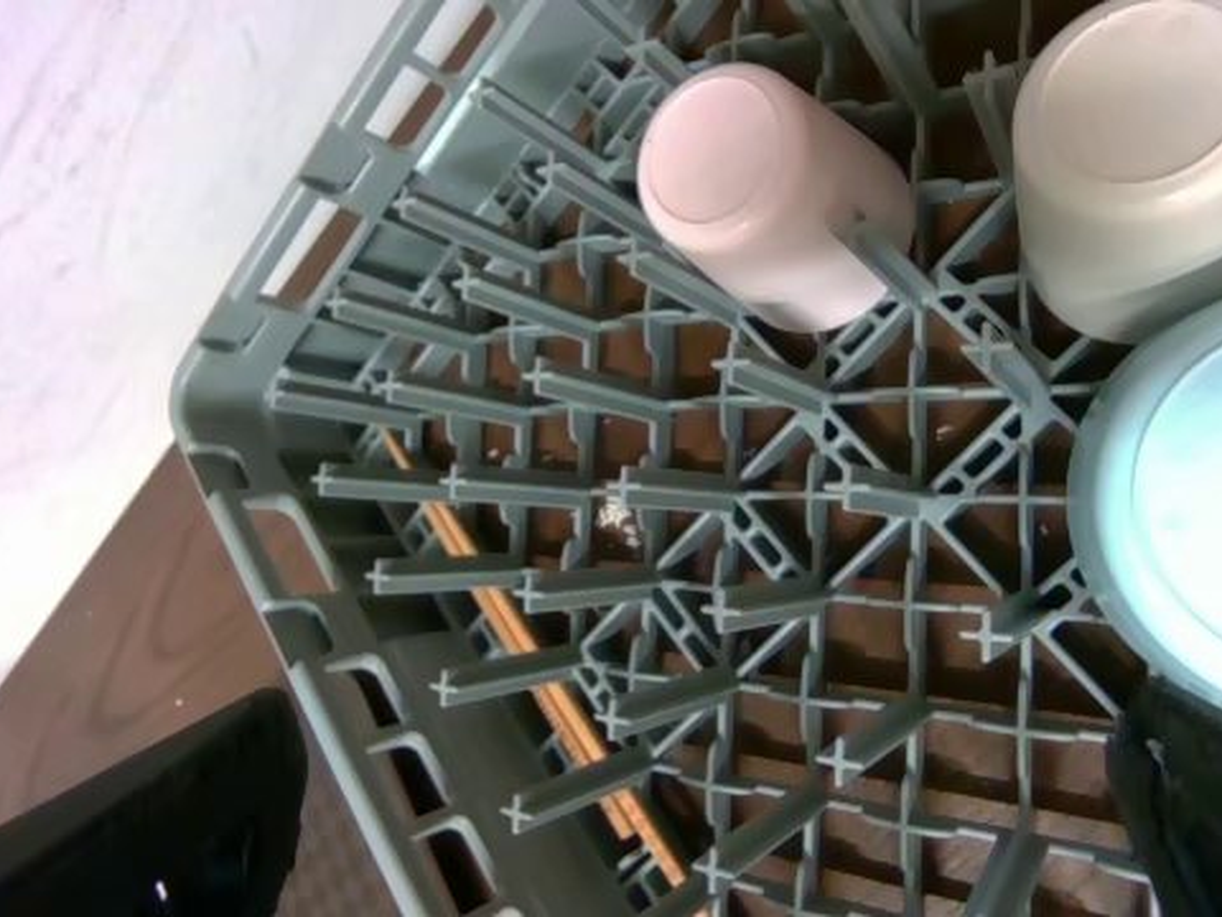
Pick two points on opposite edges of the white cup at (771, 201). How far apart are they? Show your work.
True span ≈ 6.1 cm
Opposite edges: (714, 278), (836, 115)
Apparent span = √((836 - 714)² + (278 - 115)²) = 204 px
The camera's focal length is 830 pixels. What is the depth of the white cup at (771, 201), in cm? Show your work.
Distance = focal length × true span / apparent span = 830 × 6.1 / 204 = 24.8 cm
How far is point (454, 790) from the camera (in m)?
0.33
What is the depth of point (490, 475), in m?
0.34
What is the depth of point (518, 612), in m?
0.38
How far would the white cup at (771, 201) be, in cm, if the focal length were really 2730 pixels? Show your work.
Distance = focal length × true span / apparent span = 2730 × 6.1 / 204 = 81.6 cm
